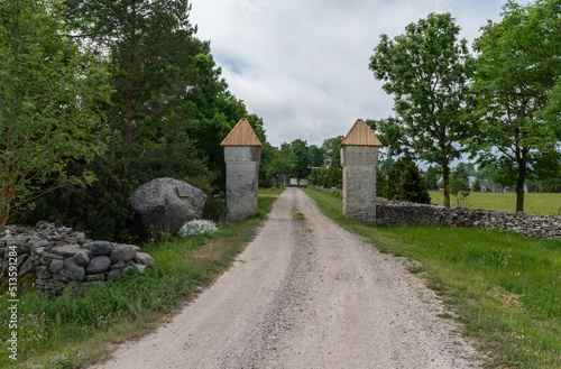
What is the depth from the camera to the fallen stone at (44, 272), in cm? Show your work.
Edges: (35, 274), (51, 274)
Real size parallel to the image plane ≈ 34.7 cm
Size in the image = 51 - 35 = 16 px
Focal length ≈ 280 px
Distance from the camera = focal length · real size / size in the image = 280 · 34.7 / 16 = 607.2 cm
